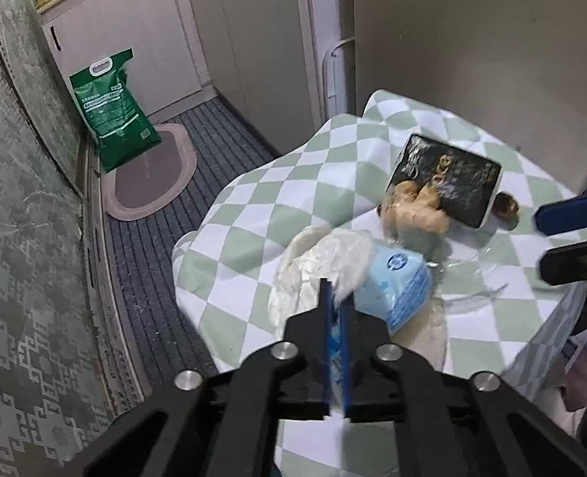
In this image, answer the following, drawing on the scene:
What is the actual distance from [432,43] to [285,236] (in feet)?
1.011

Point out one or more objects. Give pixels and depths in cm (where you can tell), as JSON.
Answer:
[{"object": "thin white plastic bag", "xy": [322, 264]}, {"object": "small table", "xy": [255, 207], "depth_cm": 23.2}]

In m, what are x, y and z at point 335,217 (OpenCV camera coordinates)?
(0.029, -0.015, 0.214)

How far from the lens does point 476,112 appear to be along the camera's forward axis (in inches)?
12.28

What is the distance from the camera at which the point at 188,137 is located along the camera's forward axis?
43.39 inches

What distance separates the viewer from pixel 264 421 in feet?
0.189

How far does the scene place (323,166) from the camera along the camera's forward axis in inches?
9.63

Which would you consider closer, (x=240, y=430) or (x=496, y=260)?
(x=240, y=430)

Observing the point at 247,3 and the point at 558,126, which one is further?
the point at 247,3

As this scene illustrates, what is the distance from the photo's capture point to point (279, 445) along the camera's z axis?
13.0 centimetres

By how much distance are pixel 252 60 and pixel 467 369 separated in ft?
2.528

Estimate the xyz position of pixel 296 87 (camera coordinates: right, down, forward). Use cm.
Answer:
(0.1, -28.9, 56.0)

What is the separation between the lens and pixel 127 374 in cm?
54.0

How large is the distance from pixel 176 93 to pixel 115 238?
672mm

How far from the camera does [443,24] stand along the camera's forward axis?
27.2 cm

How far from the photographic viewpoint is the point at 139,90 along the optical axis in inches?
41.79

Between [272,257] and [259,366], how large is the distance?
13.2cm

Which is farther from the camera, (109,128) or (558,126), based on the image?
(109,128)
